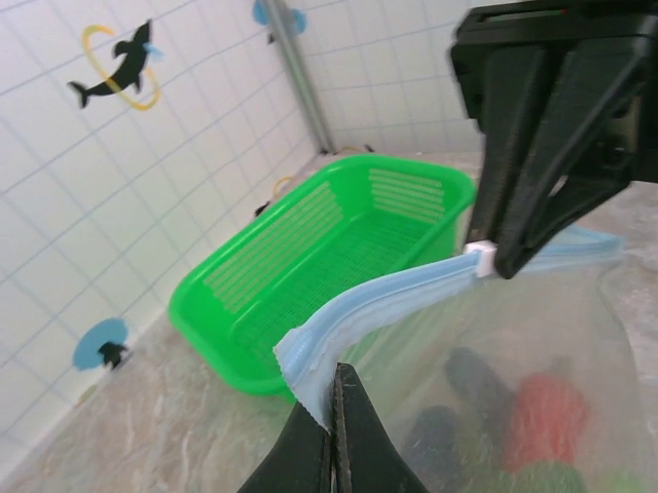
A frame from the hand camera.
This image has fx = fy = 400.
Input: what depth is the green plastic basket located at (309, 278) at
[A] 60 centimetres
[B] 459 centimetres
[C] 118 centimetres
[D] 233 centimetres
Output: A
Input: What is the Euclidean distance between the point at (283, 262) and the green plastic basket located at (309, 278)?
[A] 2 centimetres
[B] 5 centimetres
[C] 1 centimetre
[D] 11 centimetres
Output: B
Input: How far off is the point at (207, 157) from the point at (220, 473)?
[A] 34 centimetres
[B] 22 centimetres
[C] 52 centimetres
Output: C
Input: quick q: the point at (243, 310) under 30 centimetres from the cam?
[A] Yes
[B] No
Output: B
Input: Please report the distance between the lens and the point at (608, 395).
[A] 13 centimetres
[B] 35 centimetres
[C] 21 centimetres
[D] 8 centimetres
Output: B
